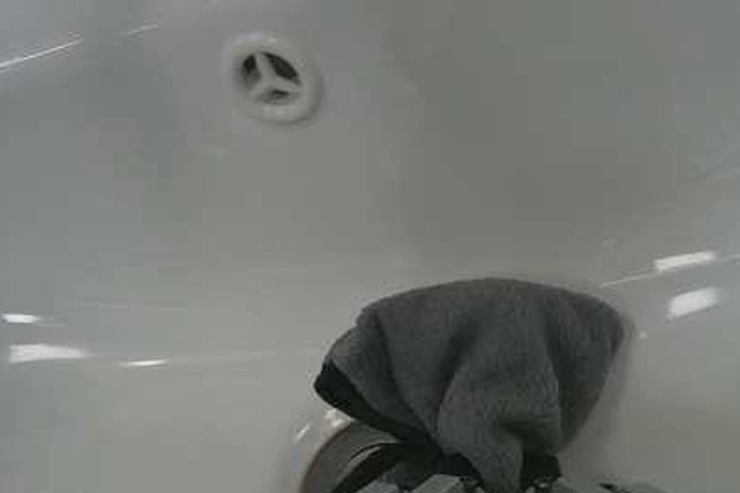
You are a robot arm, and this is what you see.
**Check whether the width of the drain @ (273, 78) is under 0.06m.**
yes

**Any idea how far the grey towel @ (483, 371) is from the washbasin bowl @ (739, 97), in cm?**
9.9cm

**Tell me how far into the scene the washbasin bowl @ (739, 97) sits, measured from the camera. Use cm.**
19.0cm

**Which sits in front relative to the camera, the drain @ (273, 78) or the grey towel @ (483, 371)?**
the grey towel

